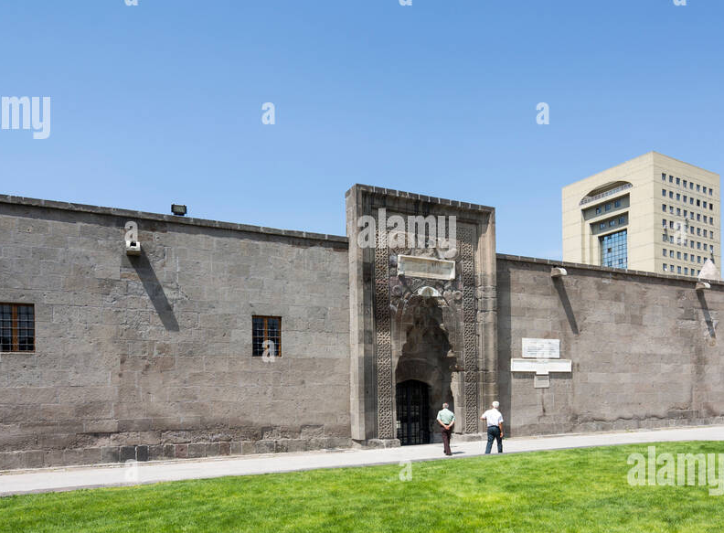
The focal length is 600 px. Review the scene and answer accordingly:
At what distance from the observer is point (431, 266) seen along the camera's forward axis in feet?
66.4

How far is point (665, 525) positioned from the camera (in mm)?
7636

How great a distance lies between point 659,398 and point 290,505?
20.2 metres

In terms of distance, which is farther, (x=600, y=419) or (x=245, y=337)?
(x=600, y=419)

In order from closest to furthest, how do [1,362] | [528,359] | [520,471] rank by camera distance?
[520,471]
[1,362]
[528,359]

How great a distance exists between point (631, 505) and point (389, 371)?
1072 centimetres

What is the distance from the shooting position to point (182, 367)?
16.8 meters

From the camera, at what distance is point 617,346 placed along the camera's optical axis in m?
23.7

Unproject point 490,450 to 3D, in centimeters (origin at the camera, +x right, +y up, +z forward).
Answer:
(382, -544, 1729)

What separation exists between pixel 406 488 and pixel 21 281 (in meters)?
10.9

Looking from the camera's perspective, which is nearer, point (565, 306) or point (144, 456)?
point (144, 456)

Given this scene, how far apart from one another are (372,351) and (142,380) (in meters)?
6.72

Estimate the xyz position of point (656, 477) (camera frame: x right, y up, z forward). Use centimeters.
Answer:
(579, -415, 1122)

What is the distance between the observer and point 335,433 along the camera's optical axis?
61.0ft

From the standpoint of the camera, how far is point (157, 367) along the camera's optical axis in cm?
1655

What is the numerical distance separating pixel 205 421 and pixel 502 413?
10.4 meters

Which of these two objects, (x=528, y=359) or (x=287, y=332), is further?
(x=528, y=359)

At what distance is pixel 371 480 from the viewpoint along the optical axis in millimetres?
12134

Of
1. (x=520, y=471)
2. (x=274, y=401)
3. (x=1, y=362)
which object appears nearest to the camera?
(x=520, y=471)

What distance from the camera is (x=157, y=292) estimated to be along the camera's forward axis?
55.0 ft

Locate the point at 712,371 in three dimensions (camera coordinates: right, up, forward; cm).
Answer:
(1598, -480, 2594)

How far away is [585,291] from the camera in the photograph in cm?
2325

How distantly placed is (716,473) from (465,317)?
10.0 metres
